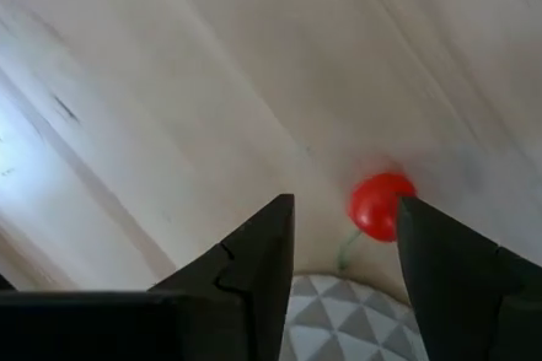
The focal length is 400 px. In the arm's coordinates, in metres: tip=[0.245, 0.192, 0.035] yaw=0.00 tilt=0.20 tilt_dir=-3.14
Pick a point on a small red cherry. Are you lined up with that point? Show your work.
Small red cherry: at (381, 204)
Going straight down, the gripper lands at: (366, 160)
Error right in the image: about 0.007 m
Error up in the image: about -0.011 m
Image right, in the arm's axes = (cos(yaw), sin(yaw)) = (cos(0.00), sin(0.00)) = (1.000, 0.000)
Image up, in the arm's axes = (-sin(yaw), cos(yaw)) = (0.000, 1.000)
Move = error right * image right + error up * image up = 0.007 * (1.000, 0.000) + (-0.011) * (0.000, 1.000) = (0.007, -0.011) m
Target = tip + move = (0.245, 0.192) + (0.007, -0.011) = (0.252, 0.181) m
Distance to move = sqrt(0.007^2 + (-0.011)^2) = 0.013 m
Lined up (within 0.02 m)? 0.013 < 0.02, so yes
